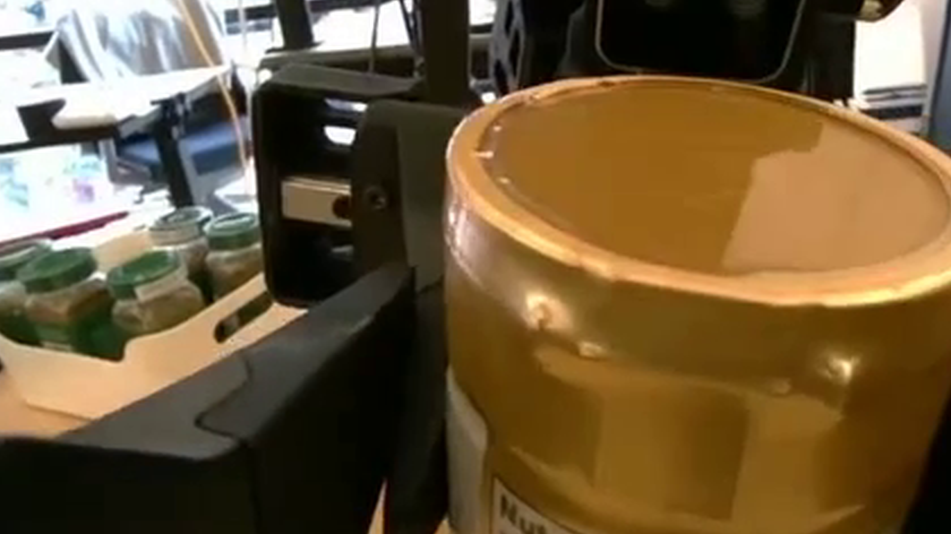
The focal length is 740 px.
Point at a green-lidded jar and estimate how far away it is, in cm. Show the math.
Location: (3, 299)
Edge pixels: (3, 334), (16, 242)
Size in pixels = √((16 - 3)² + (334 - 242)²) = 93 px
Physical size ≈ 6.2 cm
Distance = focal length · physical size / size in pixels = 740 · 6.2 / 93 = 49.3 cm
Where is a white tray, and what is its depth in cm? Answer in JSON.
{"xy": [69, 383], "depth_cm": 48.7}
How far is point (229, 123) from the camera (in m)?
2.36
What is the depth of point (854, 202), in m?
0.08
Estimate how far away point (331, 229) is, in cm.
16.4
